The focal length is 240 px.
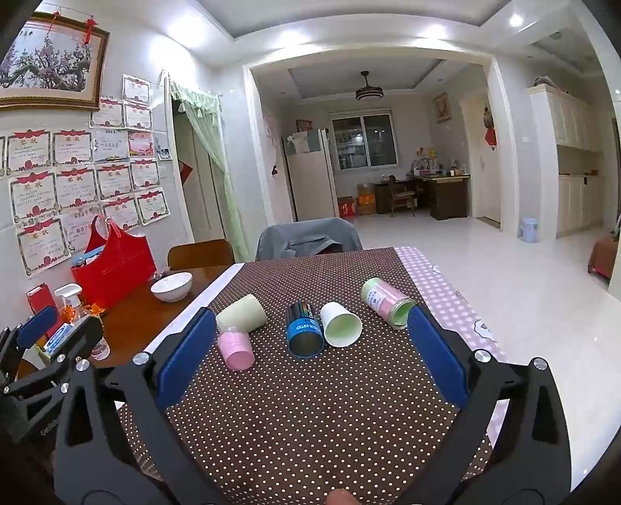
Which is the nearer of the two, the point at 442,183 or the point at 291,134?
the point at 442,183

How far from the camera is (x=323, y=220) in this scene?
46.36 inches

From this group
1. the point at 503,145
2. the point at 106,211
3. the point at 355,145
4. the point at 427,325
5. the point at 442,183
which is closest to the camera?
the point at 427,325

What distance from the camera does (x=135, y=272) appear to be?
0.86 metres

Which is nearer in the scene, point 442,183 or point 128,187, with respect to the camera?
point 128,187

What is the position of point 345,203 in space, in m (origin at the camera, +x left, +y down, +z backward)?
(-0.686, -0.747, -4.870)

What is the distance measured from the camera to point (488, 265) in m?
1.92

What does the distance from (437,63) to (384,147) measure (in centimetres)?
230.9

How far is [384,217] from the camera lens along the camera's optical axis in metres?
4.39

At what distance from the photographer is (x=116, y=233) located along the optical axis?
0.76m

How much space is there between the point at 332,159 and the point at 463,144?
274.8 cm

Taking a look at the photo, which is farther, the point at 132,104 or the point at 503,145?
the point at 503,145

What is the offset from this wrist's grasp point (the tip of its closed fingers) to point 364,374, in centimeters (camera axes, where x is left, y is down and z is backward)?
(-8.5, 18.3, -21.4)

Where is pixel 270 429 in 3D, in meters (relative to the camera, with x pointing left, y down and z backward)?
(0.059, 0.267, -0.258)

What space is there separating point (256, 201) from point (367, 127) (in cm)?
347.6

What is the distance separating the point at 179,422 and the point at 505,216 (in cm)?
367.2

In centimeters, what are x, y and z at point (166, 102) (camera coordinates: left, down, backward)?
(111.3, -105.2, -136.0)

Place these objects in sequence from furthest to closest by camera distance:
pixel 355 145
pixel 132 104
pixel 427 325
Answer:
pixel 355 145, pixel 132 104, pixel 427 325

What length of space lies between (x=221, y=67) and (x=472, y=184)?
405.8 centimetres

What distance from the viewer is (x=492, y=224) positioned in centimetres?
298.5

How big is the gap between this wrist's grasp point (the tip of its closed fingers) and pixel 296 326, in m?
0.31

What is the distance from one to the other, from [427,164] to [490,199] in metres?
1.82

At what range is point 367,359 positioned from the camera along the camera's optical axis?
374 mm

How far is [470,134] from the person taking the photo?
303.7cm

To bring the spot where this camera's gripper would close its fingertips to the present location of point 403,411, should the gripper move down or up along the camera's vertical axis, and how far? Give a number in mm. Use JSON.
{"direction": "down", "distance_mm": 202}

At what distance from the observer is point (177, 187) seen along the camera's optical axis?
1.55 metres

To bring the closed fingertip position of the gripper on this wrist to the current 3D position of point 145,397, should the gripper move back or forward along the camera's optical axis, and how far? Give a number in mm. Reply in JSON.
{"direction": "back", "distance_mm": 84}
